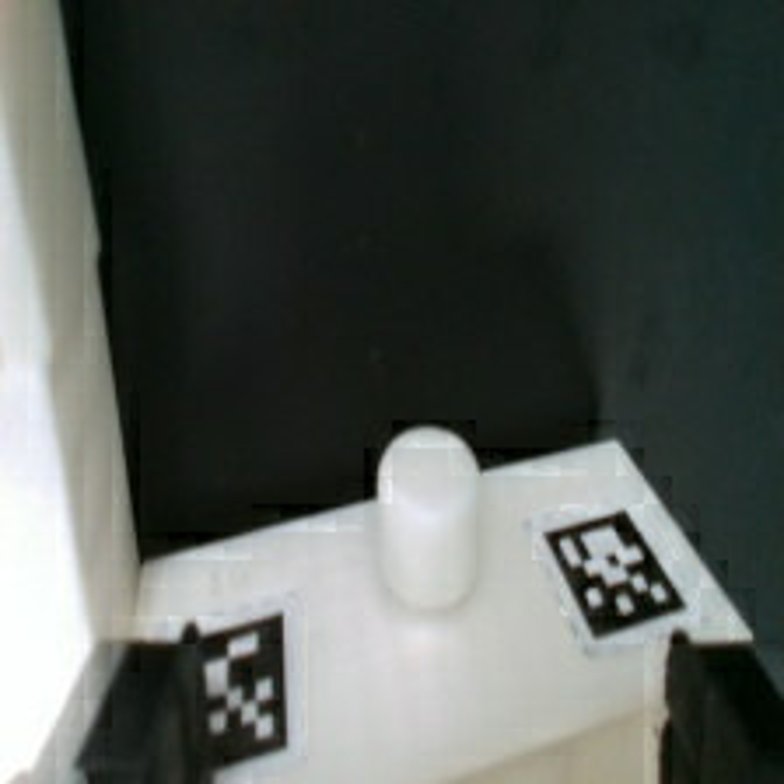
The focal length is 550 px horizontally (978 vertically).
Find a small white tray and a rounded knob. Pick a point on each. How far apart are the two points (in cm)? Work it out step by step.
Small white tray: pixel (474, 649), depth ≈ 9.3 cm
Rounded knob: pixel (425, 519), depth ≈ 9.0 cm
Offset across the image ≈ 1.5 cm
Depth offset = 9.3 - 9.0 = 0.3 cm
Distance = sqrt(offset across the image^2 + depth offset^2) = sqrt(1.5^2 + 0.3^2) = 1.5 cm
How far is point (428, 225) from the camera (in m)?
0.12
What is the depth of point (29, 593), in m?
0.08
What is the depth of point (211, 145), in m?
0.10
